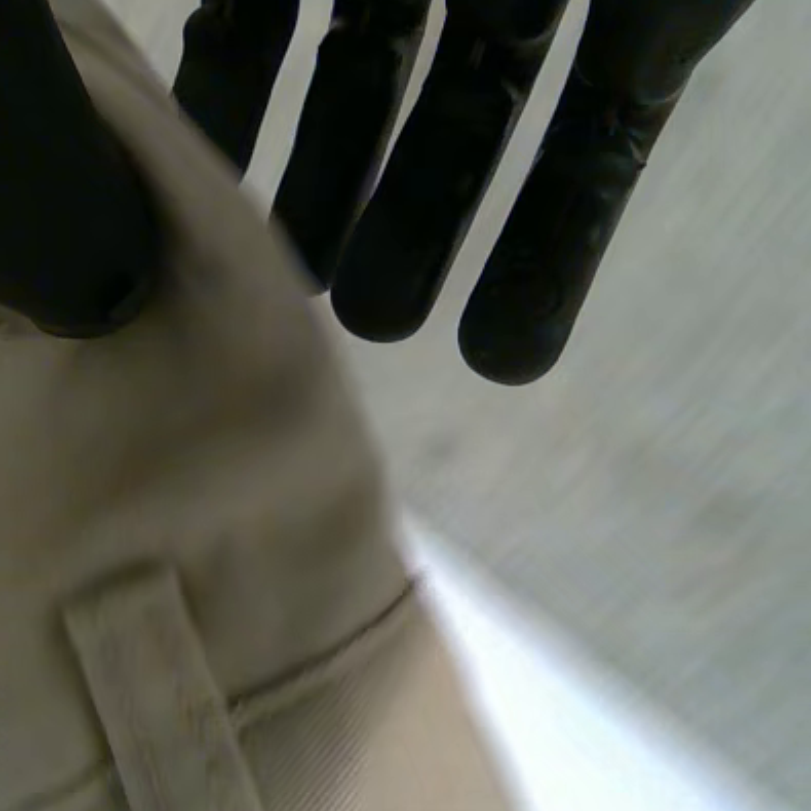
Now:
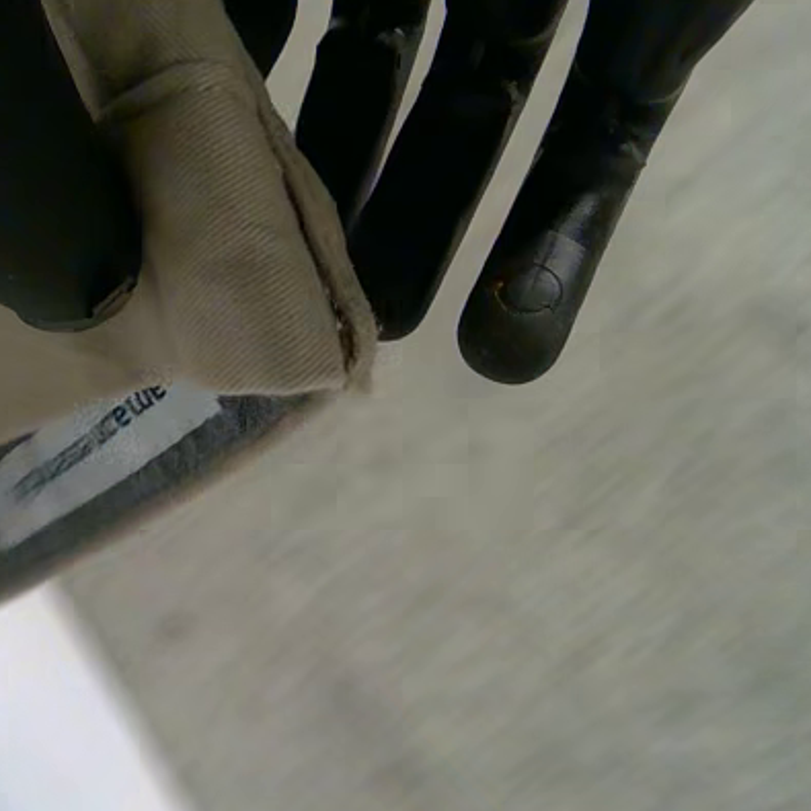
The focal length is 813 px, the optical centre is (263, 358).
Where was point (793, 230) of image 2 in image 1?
out of view
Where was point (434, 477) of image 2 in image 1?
[672, 215]
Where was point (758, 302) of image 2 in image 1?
out of view
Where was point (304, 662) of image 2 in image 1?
[589, 437]
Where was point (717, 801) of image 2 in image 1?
out of view
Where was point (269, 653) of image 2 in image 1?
[550, 441]
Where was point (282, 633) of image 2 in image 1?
[557, 418]
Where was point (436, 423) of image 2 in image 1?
[658, 161]
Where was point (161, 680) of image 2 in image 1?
[447, 499]
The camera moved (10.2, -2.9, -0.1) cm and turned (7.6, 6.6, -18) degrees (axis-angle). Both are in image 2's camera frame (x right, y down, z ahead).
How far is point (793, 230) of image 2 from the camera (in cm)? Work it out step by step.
In image 1: out of view, so can't triangulate
Depth by eye ≈ 55.6 cm
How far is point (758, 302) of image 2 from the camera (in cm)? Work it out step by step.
In image 1: out of view, so can't triangulate
Depth by eye ≈ 55.7 cm
